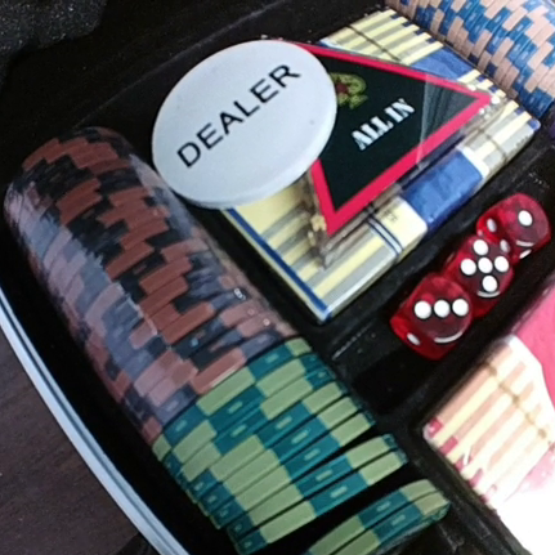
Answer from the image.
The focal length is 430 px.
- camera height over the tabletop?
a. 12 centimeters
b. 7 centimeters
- a
